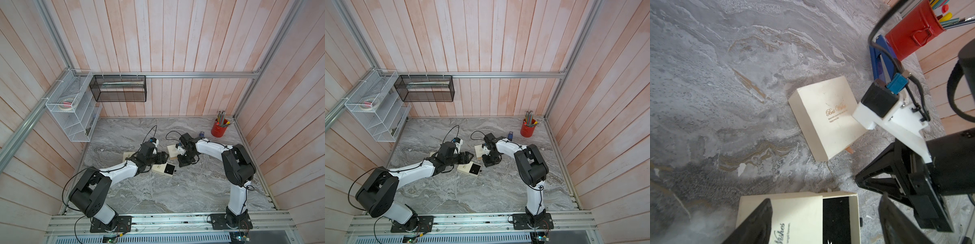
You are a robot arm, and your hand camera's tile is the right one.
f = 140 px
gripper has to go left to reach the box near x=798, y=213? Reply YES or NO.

YES

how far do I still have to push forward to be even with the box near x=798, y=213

2.0 cm

